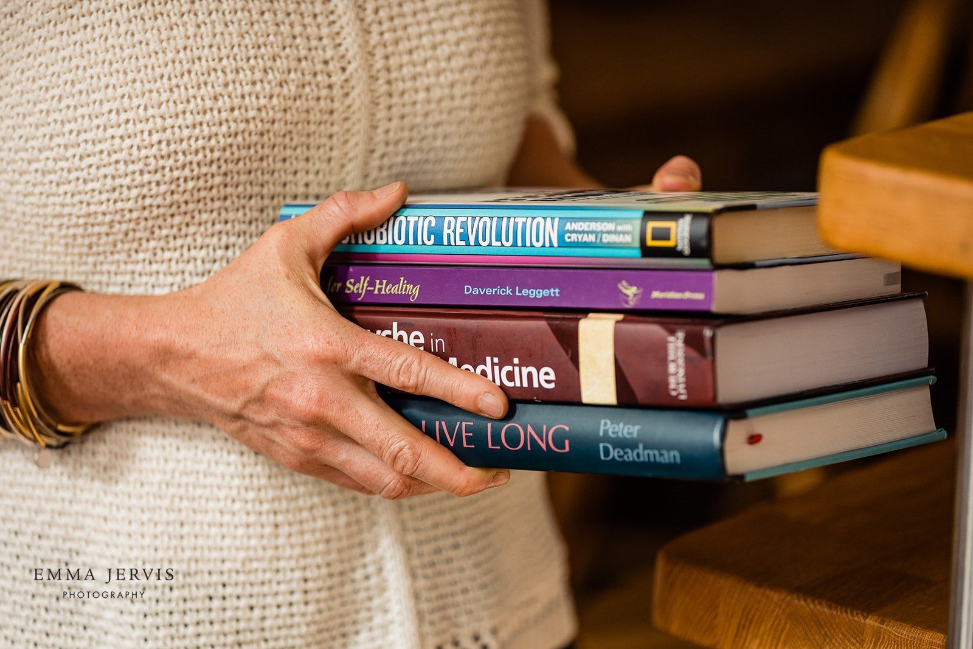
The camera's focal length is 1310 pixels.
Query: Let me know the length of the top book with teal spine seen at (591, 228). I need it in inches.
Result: 9.1 inches
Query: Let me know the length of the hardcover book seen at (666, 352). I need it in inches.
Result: 9.8 inches
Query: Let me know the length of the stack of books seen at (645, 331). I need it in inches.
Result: 10.5 inches
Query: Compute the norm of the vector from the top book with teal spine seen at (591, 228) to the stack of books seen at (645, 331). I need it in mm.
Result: 53 millimetres
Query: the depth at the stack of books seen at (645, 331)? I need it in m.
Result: 0.540 metres
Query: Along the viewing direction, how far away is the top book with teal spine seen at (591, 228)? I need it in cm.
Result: 56.0 centimetres
